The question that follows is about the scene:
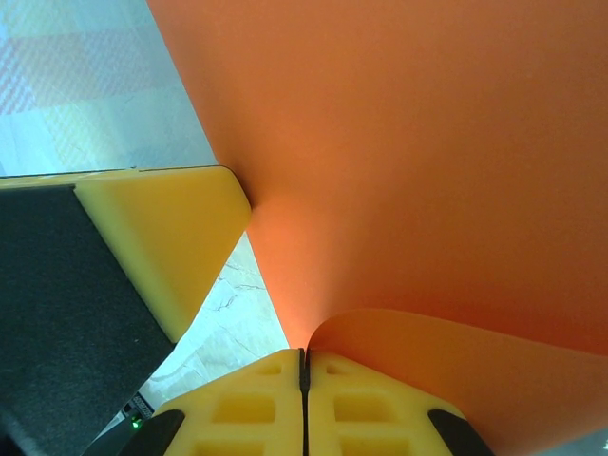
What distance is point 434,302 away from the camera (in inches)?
2.74

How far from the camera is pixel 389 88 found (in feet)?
0.197

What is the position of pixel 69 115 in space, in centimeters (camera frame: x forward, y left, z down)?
(18.1, 11.3, -5.6)

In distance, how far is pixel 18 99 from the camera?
245mm

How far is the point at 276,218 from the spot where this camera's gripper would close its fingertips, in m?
0.039

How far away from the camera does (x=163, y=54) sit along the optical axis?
0.102 metres

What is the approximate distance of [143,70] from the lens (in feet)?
0.371

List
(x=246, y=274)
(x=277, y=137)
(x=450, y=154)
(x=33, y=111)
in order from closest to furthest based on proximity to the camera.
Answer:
1. (x=450, y=154)
2. (x=277, y=137)
3. (x=246, y=274)
4. (x=33, y=111)

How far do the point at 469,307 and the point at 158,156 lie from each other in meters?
0.110

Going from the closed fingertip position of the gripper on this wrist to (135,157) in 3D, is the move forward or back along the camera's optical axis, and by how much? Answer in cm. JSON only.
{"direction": "forward", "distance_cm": 5.2}

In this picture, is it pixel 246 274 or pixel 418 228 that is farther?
pixel 246 274

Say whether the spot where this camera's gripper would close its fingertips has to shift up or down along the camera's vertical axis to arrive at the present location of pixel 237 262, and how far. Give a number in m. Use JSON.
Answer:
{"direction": "up", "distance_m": 0.024}

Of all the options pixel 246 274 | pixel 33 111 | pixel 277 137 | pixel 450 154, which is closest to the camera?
pixel 450 154

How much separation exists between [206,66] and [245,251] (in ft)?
0.171

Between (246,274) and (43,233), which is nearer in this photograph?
(43,233)

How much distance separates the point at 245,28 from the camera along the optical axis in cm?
7.6

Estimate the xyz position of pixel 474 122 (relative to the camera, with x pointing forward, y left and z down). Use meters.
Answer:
(0.052, -0.025, -0.015)

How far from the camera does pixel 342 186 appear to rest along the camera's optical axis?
0.075 meters

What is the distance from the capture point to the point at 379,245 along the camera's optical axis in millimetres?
74

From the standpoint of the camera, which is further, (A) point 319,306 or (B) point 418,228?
(A) point 319,306

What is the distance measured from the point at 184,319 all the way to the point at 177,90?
6.5cm

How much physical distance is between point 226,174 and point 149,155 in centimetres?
5.8

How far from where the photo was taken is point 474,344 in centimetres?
6.2

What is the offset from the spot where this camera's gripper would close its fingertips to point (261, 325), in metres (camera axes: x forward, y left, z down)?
(0.033, 0.014, -0.003)

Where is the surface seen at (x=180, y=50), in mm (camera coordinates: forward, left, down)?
(95, 31, -46)

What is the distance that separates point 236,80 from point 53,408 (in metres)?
0.075

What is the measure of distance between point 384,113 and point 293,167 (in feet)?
0.087
